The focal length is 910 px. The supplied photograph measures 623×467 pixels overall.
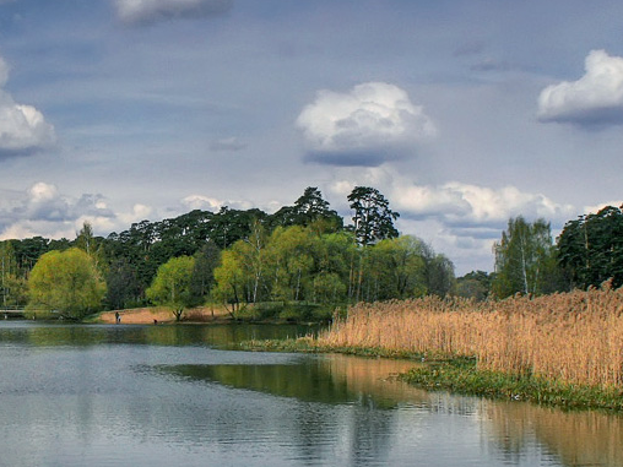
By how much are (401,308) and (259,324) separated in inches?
1759

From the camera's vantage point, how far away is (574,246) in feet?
272

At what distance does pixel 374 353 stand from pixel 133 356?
9966 mm

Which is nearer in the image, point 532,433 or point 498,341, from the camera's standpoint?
point 532,433

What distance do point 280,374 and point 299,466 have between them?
14875mm

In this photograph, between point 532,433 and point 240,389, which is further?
point 240,389

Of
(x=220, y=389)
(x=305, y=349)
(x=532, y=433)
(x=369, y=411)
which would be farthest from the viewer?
(x=305, y=349)

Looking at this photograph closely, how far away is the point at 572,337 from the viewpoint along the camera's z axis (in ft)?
70.5

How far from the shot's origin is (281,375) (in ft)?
89.6

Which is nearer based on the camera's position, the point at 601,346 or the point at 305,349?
the point at 601,346

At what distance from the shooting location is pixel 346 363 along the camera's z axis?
104 feet

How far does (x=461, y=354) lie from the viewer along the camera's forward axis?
30381 millimetres

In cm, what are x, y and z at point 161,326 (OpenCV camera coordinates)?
(-1304, 809, 7810)

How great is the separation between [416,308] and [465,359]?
540 centimetres

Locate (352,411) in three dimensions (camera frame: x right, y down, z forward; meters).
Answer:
(0.84, 3.68, 18.94)

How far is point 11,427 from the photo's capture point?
16.2 meters

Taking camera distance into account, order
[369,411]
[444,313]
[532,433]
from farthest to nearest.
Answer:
[444,313], [369,411], [532,433]

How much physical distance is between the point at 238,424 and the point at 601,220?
228 feet

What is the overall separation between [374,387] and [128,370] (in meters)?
9.44

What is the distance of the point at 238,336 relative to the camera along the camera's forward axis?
56703 mm

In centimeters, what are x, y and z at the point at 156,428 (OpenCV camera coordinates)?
(-281, 353, 1621)

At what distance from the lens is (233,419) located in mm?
17489

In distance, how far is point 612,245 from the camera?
7920cm
